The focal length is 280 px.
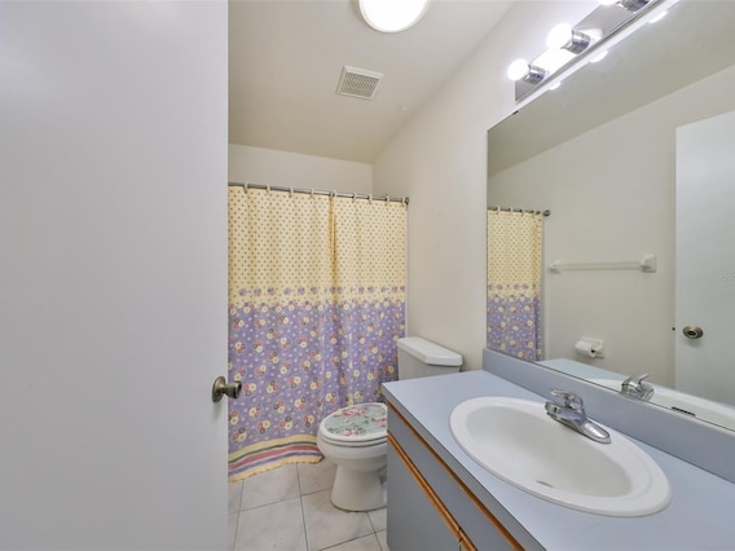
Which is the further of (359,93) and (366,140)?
(366,140)

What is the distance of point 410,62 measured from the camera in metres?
1.38

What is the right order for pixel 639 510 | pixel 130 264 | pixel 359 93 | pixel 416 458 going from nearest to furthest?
1. pixel 130 264
2. pixel 639 510
3. pixel 416 458
4. pixel 359 93

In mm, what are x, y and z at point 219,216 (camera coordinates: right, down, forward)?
(-388, -154, 699)

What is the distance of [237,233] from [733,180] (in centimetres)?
182

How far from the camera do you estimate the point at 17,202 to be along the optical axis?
21 centimetres

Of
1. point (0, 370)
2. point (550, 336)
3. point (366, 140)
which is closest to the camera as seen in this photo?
point (0, 370)

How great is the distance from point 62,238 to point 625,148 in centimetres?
125

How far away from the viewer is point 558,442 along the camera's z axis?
2.65 ft

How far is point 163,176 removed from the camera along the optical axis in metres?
0.42

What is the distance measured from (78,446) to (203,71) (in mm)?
696

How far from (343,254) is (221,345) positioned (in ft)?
3.78

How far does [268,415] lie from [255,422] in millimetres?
77

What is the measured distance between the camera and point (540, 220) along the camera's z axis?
3.64 ft

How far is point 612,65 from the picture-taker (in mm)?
871

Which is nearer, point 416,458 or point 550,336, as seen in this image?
point 416,458

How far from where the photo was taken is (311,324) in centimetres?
175

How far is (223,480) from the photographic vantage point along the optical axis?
0.72 meters

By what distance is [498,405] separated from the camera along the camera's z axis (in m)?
0.94

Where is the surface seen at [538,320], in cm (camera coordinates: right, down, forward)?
(68, 18, 113)

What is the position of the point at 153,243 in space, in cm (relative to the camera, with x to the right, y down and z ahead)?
(-32, -5, 40)

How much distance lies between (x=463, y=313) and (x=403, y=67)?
4.18 ft
